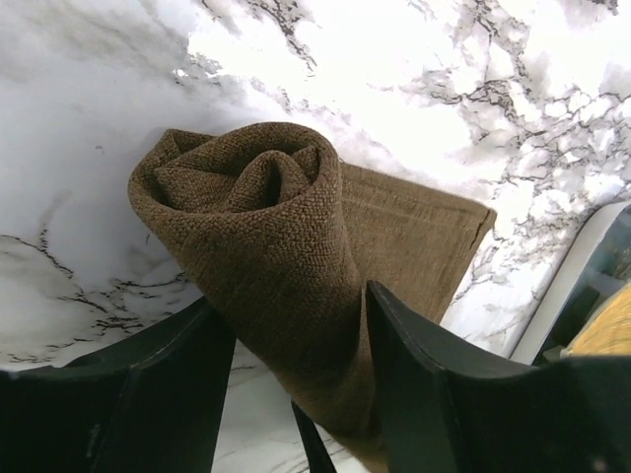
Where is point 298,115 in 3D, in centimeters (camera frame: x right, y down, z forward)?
(-0.7, -4.5, 13.7)

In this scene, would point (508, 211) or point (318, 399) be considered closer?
point (318, 399)

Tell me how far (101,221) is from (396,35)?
0.403ft

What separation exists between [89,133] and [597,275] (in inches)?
16.64

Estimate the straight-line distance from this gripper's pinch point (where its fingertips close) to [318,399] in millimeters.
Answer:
44

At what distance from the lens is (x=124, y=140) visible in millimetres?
111

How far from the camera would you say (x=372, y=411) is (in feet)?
0.60

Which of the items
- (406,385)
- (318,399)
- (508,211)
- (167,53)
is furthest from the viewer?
(508,211)

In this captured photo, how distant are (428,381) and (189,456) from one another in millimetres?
64

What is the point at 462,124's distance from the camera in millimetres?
185

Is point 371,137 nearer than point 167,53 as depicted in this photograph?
No

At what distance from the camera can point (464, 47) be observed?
16.6cm

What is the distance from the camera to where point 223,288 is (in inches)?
4.20

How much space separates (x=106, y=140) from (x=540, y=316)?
13.40 inches

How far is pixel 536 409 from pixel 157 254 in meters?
0.12

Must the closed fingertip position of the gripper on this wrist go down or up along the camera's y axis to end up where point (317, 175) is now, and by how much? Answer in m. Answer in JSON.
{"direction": "up", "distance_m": 0.037}

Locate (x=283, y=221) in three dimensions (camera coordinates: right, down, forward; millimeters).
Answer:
(-9, -5, 97)

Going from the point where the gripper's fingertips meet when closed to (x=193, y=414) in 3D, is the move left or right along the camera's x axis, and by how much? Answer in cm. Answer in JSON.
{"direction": "left", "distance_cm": 2.5}

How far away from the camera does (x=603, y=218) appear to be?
0.30 meters

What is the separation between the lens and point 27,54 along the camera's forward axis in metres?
0.09

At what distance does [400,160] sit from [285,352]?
0.10 meters

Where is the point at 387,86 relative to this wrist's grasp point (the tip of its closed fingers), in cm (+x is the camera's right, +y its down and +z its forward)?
(3.4, -8.0, 0.3)

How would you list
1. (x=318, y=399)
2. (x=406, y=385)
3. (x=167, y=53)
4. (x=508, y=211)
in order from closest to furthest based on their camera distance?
(x=406, y=385), (x=167, y=53), (x=318, y=399), (x=508, y=211)

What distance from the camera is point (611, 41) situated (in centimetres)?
22.5

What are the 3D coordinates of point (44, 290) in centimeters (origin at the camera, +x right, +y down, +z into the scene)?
(-8.3, 1.5, 11.6)

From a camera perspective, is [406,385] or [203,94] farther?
[203,94]

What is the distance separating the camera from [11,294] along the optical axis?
0.365 feet
